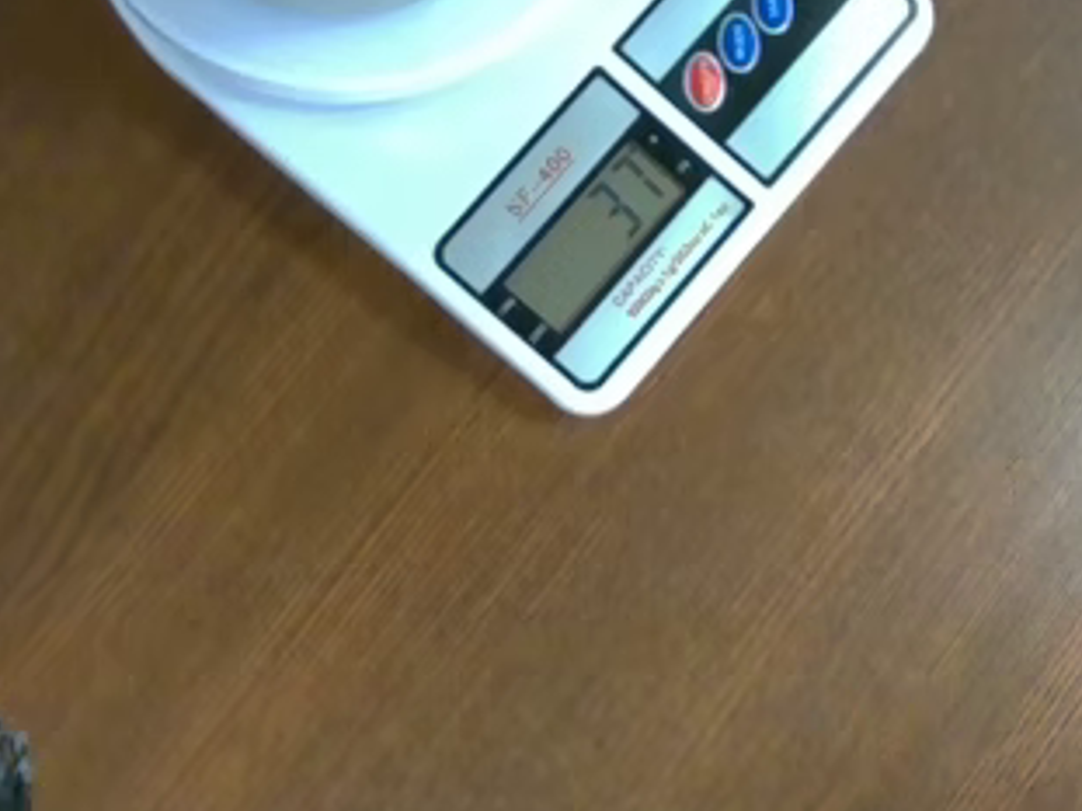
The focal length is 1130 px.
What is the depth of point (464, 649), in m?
0.301
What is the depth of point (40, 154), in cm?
31.6
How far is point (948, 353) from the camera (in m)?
0.313
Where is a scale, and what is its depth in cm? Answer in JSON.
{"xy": [561, 130], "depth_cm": 29.6}
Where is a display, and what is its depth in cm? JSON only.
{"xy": [631, 196], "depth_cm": 29.8}
